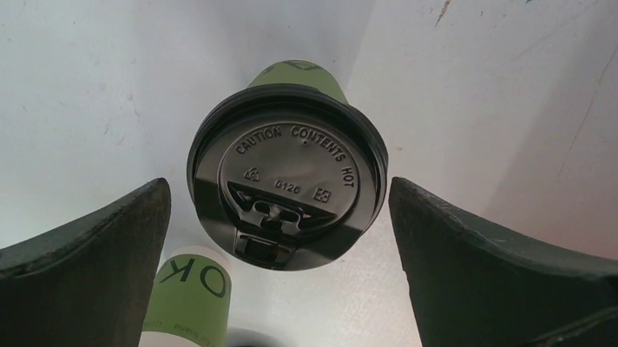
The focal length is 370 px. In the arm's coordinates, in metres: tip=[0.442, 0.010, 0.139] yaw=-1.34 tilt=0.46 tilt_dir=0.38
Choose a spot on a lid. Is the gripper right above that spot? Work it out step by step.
Lid: pixel (287, 166)
Where the gripper would land: (280, 175)
Error right in the image ≈ 0.003 m
Error up in the image ≈ 0.004 m
Image right, in the arm's axes = (cos(yaw), sin(yaw)) = (cos(-1.34), sin(-1.34)) = (0.229, -0.973)
Image up, in the arm's axes = (-sin(yaw), cos(yaw)) = (0.973, 0.229)
Move = error right × image right + error up × image up = 0.003 × (0.229, -0.973) + 0.004 × (0.973, 0.229) = (0.005, -0.002) m
Goal = tip + move = (0.442, 0.010) + (0.005, -0.002) = (0.447, 0.008) m
Distance to move = √(0.005² + (-0.002)²) = 0.005 m
Lined up (within 0.02 m)? 0.005 < 0.02, so yes
